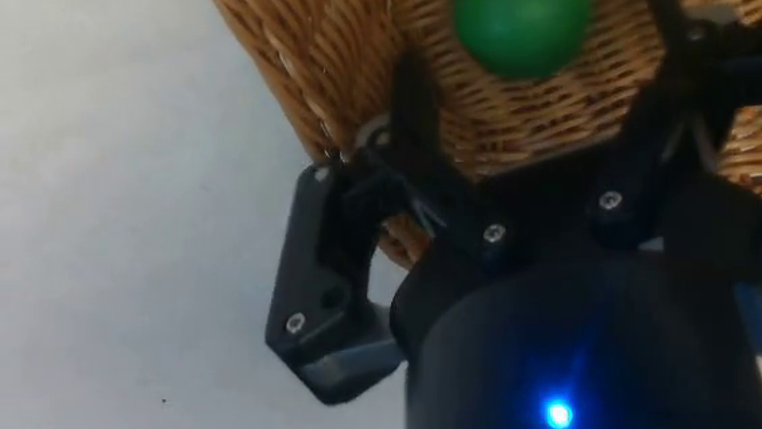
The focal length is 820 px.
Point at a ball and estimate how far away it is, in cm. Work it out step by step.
Location: (522, 6)
Endpoints: (452, 8), (592, 8)
Size in the image = 592 − 452 = 140 px
Actual size ≈ 4.1 cm
Distance from the camera = focal length × actual size / size in the image = 820 × 4.1 / 140 = 24.0 cm
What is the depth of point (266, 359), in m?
0.414
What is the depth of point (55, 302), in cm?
38.7
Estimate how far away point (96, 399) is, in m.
0.435
